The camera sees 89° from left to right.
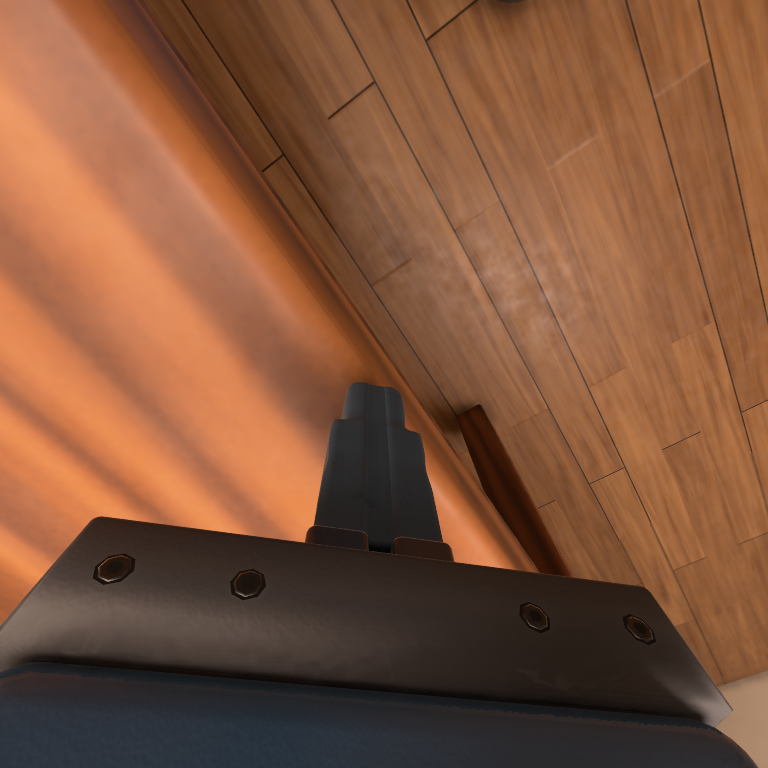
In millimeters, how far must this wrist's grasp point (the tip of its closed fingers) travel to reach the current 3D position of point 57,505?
144

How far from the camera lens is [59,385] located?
0.482ft

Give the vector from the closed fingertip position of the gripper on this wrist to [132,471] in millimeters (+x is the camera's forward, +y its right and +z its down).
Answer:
(12, -100, 24)

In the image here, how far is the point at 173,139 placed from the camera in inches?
4.55

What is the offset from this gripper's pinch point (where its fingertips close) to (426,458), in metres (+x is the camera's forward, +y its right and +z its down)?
(0.019, 0.024, 0.020)

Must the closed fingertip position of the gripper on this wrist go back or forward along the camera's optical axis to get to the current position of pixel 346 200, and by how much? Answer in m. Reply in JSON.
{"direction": "forward", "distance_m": 0.819}

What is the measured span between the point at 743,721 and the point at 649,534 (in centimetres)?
126.9

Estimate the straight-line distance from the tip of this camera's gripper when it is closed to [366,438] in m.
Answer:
0.042

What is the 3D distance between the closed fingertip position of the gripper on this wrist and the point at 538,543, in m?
0.726

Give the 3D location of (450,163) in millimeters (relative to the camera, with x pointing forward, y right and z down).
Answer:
(944, 160, -531)

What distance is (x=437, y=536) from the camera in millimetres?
84

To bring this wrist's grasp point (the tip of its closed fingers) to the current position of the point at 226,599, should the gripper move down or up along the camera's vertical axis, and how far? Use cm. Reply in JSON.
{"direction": "down", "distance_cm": 1.6}

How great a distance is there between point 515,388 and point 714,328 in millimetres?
591

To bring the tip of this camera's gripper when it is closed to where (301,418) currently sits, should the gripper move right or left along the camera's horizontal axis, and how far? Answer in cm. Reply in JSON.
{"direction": "left", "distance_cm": 2.7}

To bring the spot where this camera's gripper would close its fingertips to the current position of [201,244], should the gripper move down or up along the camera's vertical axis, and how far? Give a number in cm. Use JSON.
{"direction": "up", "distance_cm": 5.8}

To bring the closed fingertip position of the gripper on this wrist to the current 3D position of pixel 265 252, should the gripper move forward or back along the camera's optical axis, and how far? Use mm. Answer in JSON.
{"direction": "back", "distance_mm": 22}

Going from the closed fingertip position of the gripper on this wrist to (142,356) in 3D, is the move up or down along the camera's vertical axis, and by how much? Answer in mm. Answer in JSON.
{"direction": "up", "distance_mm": 23}

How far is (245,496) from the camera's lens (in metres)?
0.172

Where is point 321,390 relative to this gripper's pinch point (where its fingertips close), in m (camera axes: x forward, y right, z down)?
(-0.002, -0.018, -0.010)

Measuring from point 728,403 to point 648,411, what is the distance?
0.839ft
